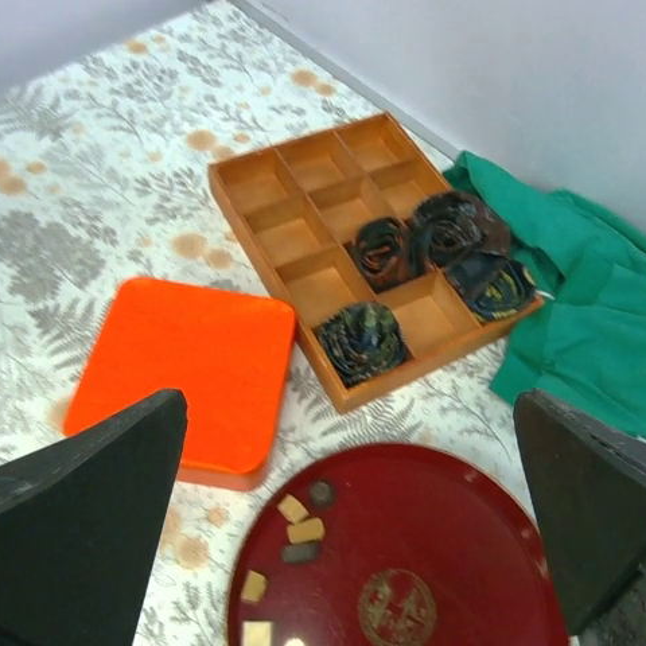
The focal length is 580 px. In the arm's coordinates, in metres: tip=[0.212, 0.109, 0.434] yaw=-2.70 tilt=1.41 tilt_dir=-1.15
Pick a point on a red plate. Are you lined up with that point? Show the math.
Red plate: at (425, 575)
Going straight down, the gripper lands at: (309, 595)
Gap right in the image ≈ 0.108 m
Gap up in the image ≈ 0.018 m
Image right, in the arm's axes = (cos(yaw), sin(yaw)) = (cos(-2.70), sin(-2.70)) = (-0.904, -0.427)
Image up, in the arm's axes = (-sin(yaw), cos(yaw)) = (0.427, -0.904)
Move = gap right * image right + gap up * image up = 0.108 * (-0.904, -0.427) + 0.018 * (0.427, -0.904) = (-0.090, -0.062) m
Target = tip + move = (0.212, 0.109) + (-0.090, -0.062) = (0.122, 0.047) m
Length of the move = sqrt((-0.090)^2 + (-0.062)^2) = 0.109 m
Lined up (within 0.02 m)? 0.109 >= 0.02, so no
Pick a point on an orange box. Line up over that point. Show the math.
Orange box: at (195, 339)
Going straight down, the gripper lands at: (309, 595)
Gap right in the image ≈ -0.119 m
Gap up in the image ≈ 0.222 m
Image right, in the arm's axes = (cos(yaw), sin(yaw)) = (cos(-2.70), sin(-2.70)) = (-0.904, -0.427)
Image up, in the arm's axes = (-sin(yaw), cos(yaw)) = (0.427, -0.904)
Move = gap right * image right + gap up * image up = -0.119 * (-0.904, -0.427) + 0.222 * (0.427, -0.904) = (0.202, -0.150) m
Target = tip + move = (0.212, 0.109) + (0.202, -0.150) = (0.414, -0.041) m
Length of the move = sqrt(0.202^2 + (-0.150)^2) = 0.252 m
Already lined up (within 0.02 m)? 0.252 >= 0.02, so no
